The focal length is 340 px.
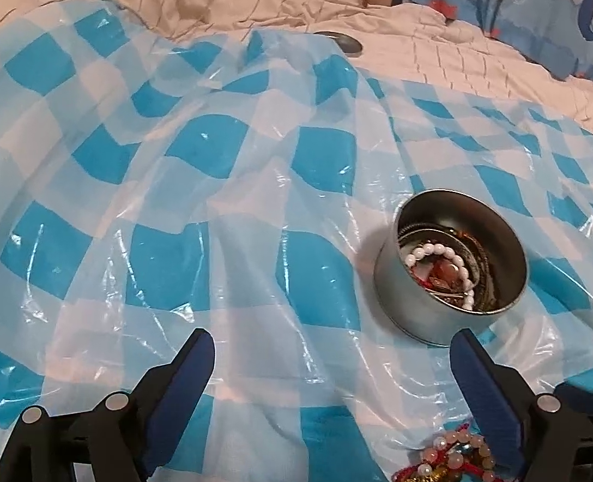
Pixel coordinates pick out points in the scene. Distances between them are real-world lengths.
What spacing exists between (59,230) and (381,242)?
233 millimetres

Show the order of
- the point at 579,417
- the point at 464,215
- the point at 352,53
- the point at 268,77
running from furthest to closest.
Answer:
the point at 352,53
the point at 268,77
the point at 464,215
the point at 579,417

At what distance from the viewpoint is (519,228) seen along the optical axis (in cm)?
23.6

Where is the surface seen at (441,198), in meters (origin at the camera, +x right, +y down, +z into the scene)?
(0.103, -0.031, 0.224)

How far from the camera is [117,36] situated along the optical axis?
0.907 ft

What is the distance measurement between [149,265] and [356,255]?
0.138 meters

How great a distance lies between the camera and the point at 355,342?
18.0 cm

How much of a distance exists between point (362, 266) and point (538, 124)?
413mm

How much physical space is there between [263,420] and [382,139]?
0.239m

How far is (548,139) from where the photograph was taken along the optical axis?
1.276 ft

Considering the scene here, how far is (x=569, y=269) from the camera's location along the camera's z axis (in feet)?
0.682

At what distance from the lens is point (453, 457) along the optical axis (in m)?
0.138

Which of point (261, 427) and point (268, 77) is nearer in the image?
point (261, 427)

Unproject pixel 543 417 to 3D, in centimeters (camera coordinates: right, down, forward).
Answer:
(5.8, 4.3, 5.6)

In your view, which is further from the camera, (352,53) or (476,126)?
(352,53)

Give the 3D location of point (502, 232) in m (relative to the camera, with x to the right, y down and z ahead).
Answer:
(0.145, -0.007, 0.206)

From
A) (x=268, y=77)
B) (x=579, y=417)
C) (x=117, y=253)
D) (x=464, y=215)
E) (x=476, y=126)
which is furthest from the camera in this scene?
(x=476, y=126)

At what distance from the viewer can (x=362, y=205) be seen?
0.814ft

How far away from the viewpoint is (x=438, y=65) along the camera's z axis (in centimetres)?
56.3

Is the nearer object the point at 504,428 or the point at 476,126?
the point at 504,428

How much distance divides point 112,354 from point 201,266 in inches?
3.05

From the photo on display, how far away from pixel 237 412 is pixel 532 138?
457 millimetres

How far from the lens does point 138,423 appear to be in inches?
2.70
